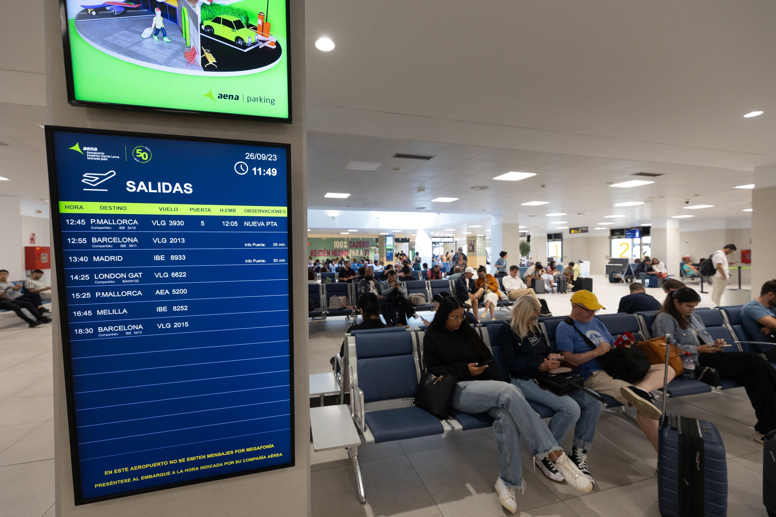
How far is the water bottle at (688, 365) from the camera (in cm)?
342.6
